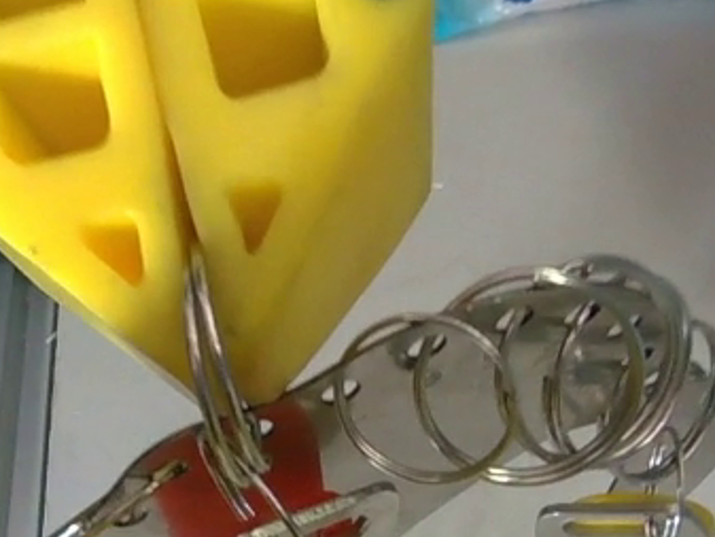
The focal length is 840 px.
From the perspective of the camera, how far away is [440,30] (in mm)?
423

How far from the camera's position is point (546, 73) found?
0.41m

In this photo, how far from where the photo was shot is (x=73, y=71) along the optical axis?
0.239 ft

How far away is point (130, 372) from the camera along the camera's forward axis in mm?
309

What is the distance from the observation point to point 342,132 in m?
0.07

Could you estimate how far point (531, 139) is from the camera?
378 millimetres

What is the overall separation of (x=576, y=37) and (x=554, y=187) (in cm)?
10.2

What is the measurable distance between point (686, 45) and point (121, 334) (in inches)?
15.72

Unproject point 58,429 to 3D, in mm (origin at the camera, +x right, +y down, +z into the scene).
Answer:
(-110, 60, 295)

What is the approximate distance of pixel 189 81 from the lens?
7.0 centimetres

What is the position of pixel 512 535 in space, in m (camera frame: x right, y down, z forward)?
(0.048, 0.084, 0.267)

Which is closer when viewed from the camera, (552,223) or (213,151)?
(213,151)

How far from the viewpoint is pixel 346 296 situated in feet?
0.27

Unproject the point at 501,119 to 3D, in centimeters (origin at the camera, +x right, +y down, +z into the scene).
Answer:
(6.3, -6.6, 38.7)

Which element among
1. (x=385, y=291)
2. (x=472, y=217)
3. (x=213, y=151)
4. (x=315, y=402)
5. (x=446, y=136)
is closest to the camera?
(x=213, y=151)

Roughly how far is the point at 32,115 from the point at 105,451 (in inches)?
9.26

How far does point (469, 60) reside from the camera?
0.41m

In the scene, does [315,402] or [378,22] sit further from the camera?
[315,402]

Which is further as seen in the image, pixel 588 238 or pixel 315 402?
pixel 588 238

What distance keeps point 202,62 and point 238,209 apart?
0.51 inches

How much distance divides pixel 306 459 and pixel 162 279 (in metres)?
0.03

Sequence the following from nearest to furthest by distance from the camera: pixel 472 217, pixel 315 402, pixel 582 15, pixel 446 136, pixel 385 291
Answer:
pixel 315 402 → pixel 385 291 → pixel 472 217 → pixel 446 136 → pixel 582 15
